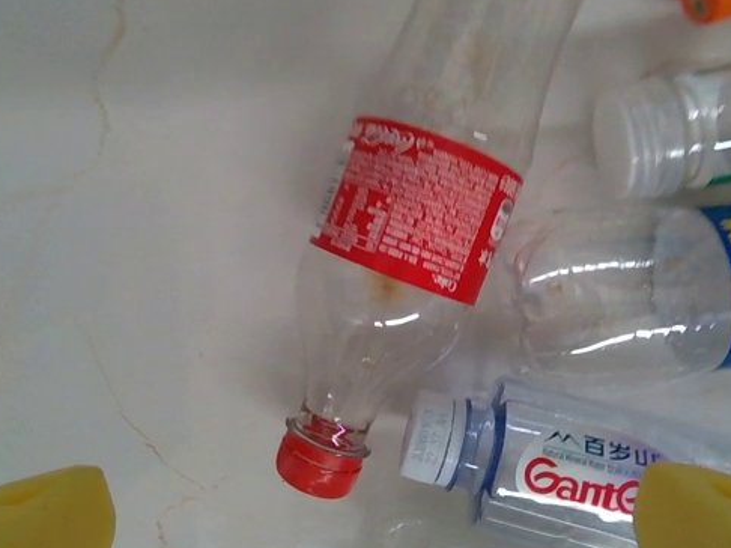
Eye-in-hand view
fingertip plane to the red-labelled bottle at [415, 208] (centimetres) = 9.9
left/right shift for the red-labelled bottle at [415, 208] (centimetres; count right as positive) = +1.3
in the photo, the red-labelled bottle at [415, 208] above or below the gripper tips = above
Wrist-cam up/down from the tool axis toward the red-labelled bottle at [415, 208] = up
